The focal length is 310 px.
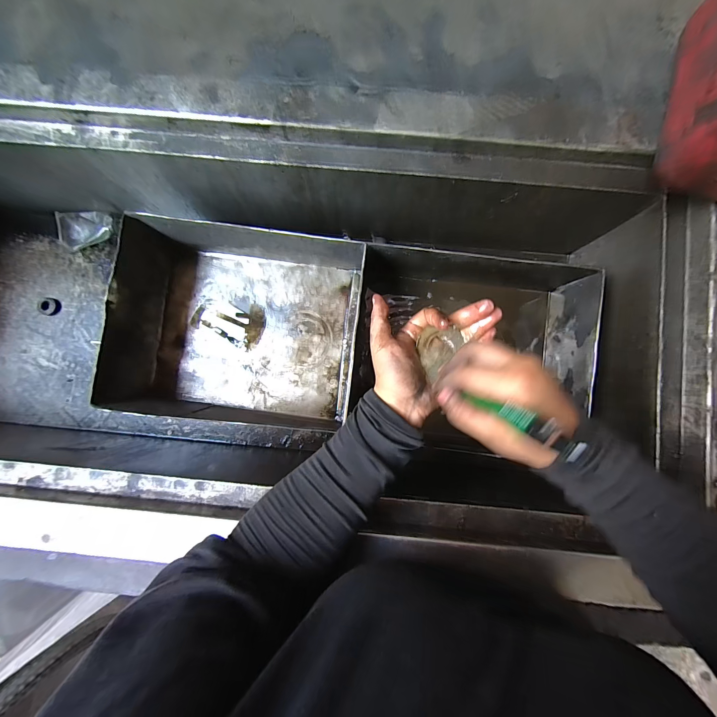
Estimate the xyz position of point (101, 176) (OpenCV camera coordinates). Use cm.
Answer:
(-36.9, -26.0, 44.2)

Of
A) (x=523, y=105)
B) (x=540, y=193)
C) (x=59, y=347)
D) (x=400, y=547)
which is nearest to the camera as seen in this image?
(x=400, y=547)

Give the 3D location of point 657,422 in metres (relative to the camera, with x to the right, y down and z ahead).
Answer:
(0.344, 0.074, 0.354)

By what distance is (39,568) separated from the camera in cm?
32.1

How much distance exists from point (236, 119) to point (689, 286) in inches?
21.77

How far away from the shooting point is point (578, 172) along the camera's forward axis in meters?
0.369

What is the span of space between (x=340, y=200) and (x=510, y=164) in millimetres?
222

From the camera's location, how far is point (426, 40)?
34.5cm

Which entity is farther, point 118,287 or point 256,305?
point 256,305

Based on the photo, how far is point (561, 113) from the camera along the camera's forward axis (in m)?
0.341

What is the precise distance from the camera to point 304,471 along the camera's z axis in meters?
0.286

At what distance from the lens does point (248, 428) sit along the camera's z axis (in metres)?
0.532

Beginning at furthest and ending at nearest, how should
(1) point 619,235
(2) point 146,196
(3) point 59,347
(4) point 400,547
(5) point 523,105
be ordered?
(3) point 59,347, (2) point 146,196, (1) point 619,235, (5) point 523,105, (4) point 400,547

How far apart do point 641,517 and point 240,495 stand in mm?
360

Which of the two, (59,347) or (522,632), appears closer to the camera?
(522,632)

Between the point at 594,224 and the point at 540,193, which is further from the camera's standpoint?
the point at 594,224

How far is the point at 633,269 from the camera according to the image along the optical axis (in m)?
0.403

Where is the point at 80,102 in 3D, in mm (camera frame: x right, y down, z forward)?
(-318, -293, 352)

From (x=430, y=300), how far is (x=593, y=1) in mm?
377

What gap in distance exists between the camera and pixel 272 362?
53.5 cm

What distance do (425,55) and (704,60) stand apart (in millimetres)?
257

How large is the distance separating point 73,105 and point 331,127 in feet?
0.976

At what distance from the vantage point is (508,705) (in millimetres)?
156
